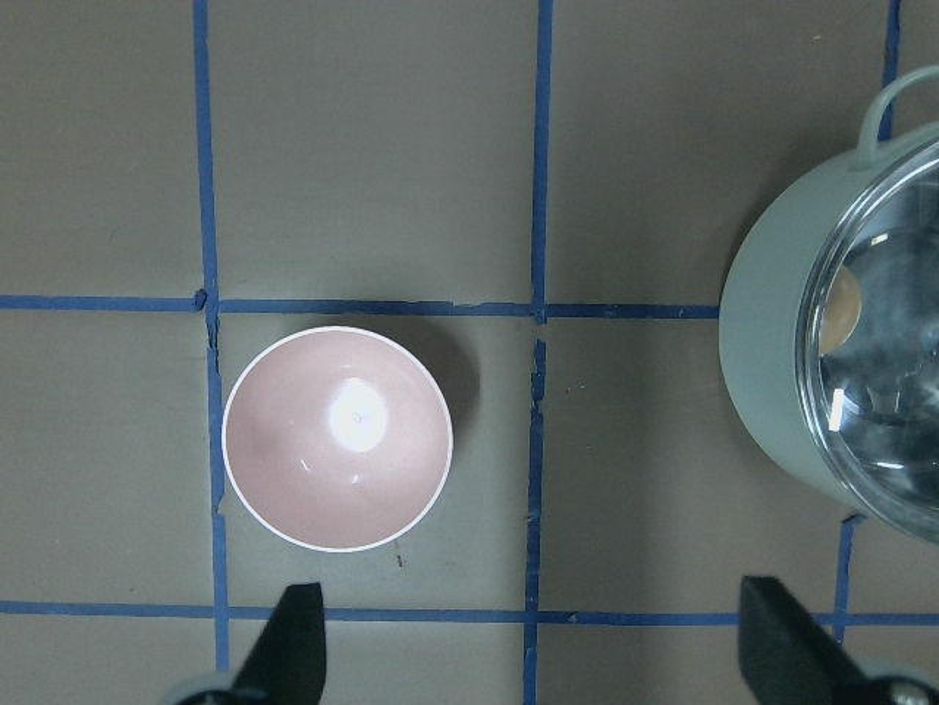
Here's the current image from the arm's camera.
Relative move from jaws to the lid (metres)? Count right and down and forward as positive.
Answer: +0.253, -0.052, +0.300
